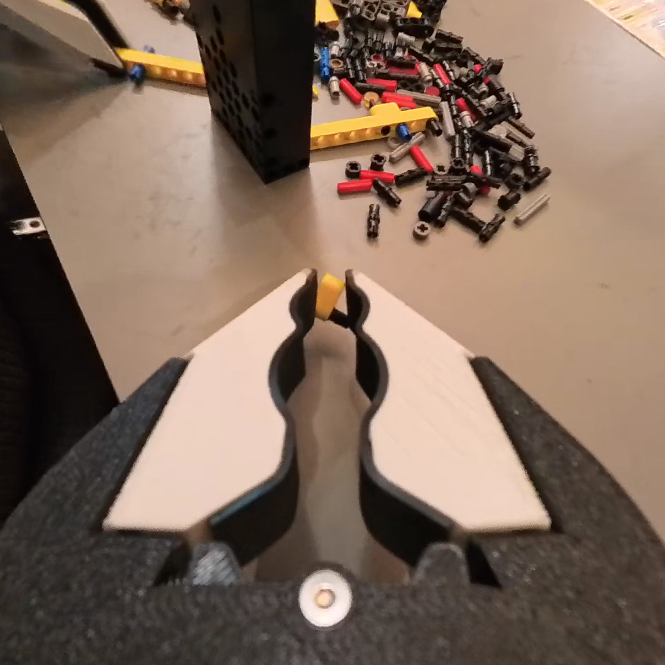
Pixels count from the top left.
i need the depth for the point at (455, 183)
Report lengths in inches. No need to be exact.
about 8 in
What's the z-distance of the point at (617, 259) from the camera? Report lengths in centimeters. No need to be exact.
about 20 cm
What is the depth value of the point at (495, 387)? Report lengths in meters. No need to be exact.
about 0.09 m
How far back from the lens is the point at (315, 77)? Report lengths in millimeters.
about 233 mm
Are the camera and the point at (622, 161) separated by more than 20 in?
no
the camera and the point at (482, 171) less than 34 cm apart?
yes
